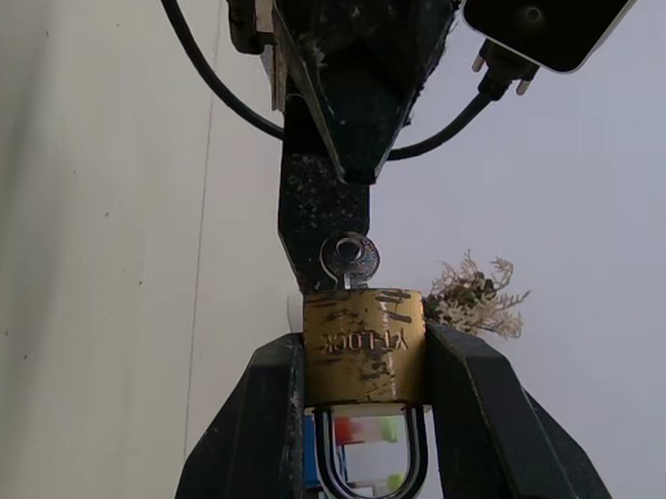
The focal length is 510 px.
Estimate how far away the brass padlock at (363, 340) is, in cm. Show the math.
Actual size: about 2.2 cm
Edges: (363, 288), (365, 403)
Apparent size = sqrt((365 - 363)^2 + (403 - 288)^2) = 115 px
Distance from the camera = focal length * actual size / apparent size = 510 * 2.2 / 115 = 9.8 cm
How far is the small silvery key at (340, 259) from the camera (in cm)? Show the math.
Actual size: about 1.3 cm
Edges: (320, 262), (379, 256)
Apparent size = sqrt((379 - 320)^2 + (262 - 256)^2) = 59 px
Distance from the camera = focal length * actual size / apparent size = 510 * 1.3 / 59 = 11.2 cm
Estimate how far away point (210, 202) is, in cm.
44.7
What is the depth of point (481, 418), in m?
0.069
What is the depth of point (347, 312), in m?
0.097
